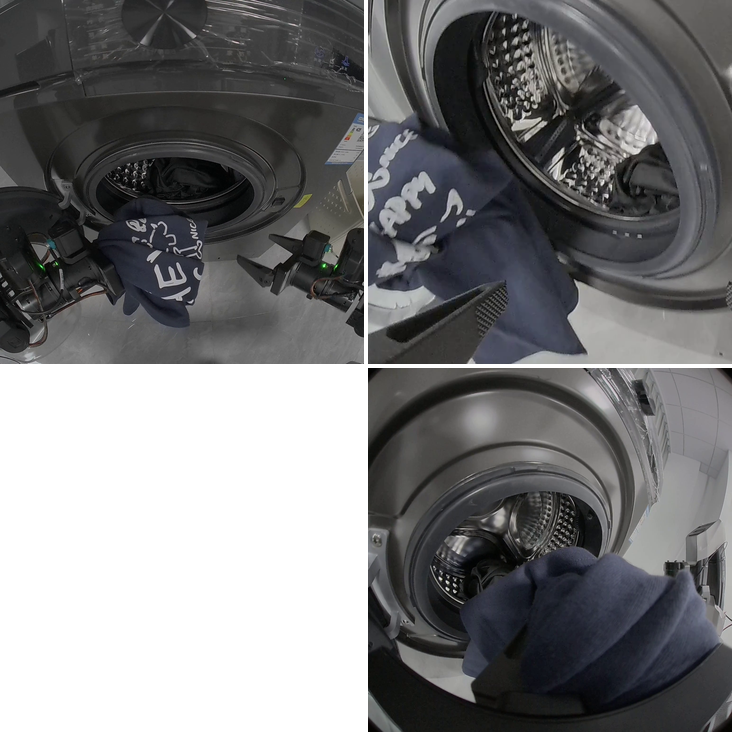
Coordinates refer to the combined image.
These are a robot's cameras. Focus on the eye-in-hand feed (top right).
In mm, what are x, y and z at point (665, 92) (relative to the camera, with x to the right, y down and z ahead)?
(48, -38, 89)

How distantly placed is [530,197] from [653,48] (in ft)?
1.023

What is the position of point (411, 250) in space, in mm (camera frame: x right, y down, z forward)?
(-115, 56, 186)

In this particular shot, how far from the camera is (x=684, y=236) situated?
14.4 cm

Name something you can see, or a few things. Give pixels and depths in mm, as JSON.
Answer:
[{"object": "drum", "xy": [572, 114], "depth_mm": 560}]

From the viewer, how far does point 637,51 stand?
86 mm

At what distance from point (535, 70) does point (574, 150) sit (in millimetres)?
204

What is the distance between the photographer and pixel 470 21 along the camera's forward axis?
0.641 feet

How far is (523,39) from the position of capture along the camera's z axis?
455 millimetres

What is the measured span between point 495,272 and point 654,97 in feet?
0.694

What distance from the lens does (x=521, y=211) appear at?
240mm

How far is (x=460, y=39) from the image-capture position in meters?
0.207

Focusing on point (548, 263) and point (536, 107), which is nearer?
point (548, 263)

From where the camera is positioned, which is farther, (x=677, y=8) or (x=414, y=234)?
(x=414, y=234)

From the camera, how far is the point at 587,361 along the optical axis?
476 millimetres

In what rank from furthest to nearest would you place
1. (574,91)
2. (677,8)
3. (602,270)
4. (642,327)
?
(574,91) > (642,327) > (602,270) > (677,8)

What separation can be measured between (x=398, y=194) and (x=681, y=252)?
213 millimetres

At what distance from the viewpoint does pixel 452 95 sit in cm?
27.3
